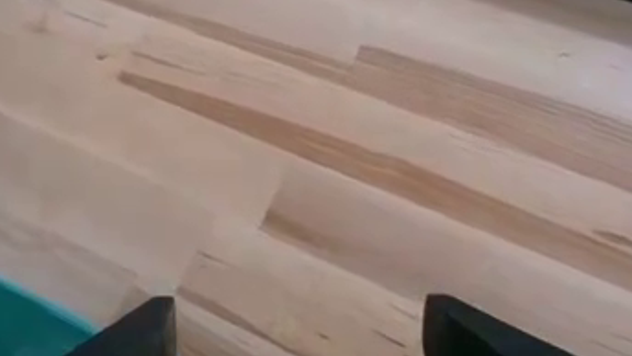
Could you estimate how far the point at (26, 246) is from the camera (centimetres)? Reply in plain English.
The point at (26, 246) sits 30.1 centimetres from the camera.
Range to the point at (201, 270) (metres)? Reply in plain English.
Looking through the camera, the point at (201, 270) is about 0.292 metres away.
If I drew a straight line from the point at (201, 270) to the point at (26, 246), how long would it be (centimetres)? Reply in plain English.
A string stretched from the point at (201, 270) to the point at (26, 246) would measure 9.8 centimetres.
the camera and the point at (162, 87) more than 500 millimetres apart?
no
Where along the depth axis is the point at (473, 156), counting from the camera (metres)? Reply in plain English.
The point at (473, 156) sits 0.304 metres from the camera.
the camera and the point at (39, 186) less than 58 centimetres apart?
yes
